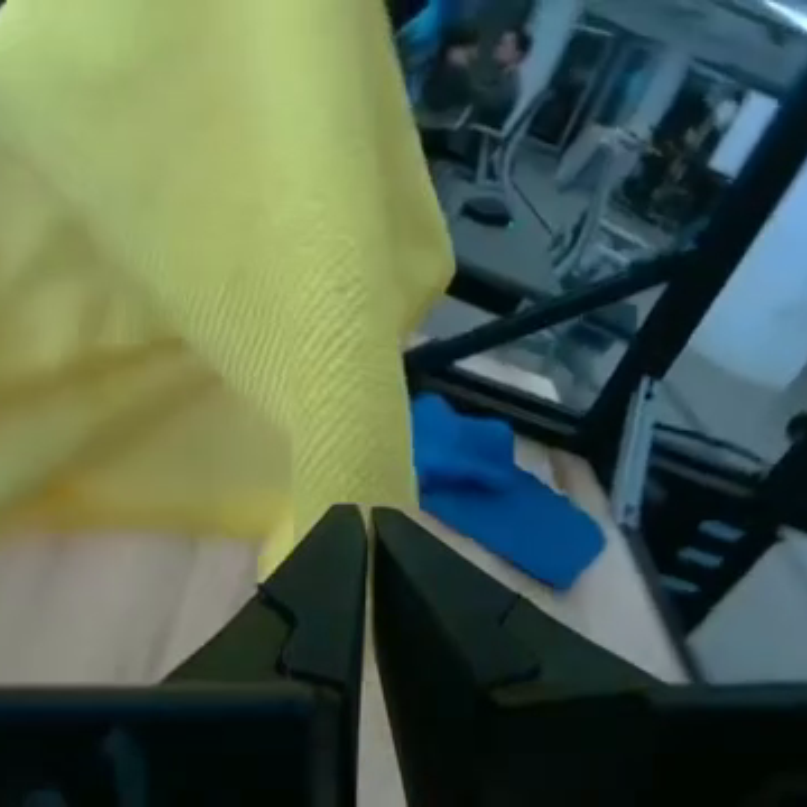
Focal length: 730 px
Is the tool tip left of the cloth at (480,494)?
yes
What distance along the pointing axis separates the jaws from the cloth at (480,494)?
Still 36.8 cm.
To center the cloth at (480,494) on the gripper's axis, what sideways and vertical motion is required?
You'd move 11.6 cm right and 17.5 cm down.
